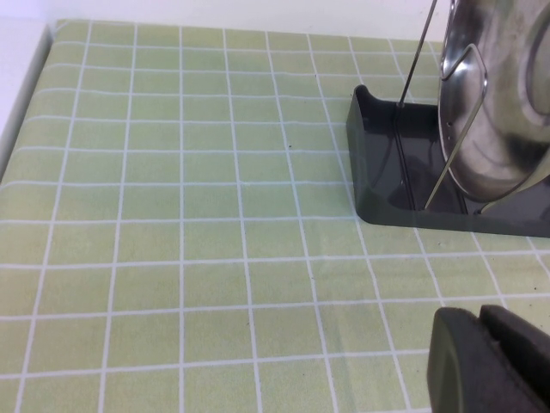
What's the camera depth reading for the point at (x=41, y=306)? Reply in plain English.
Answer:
Its depth is about 36.2 centimeters.
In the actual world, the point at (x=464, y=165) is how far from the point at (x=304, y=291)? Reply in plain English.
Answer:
Around 17.6 centimeters, point to point.
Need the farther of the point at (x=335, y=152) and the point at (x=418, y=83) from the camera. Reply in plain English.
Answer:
Farther: the point at (x=418, y=83)
